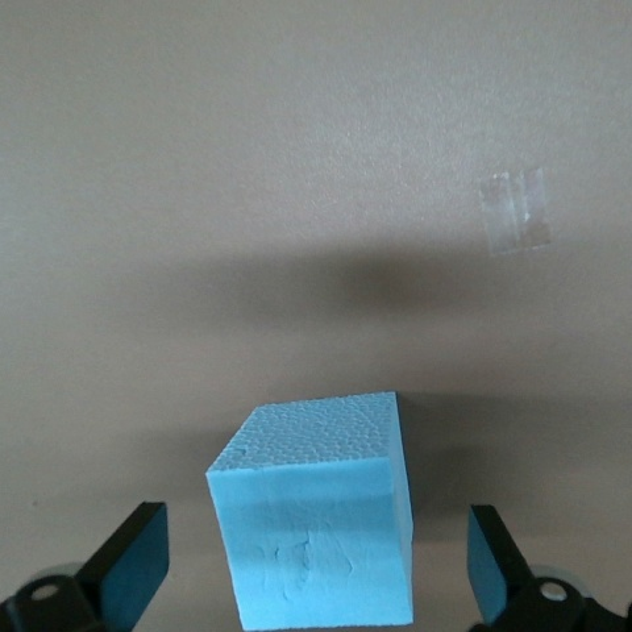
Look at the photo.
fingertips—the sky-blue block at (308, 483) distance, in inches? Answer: Something like 0.8 inches.
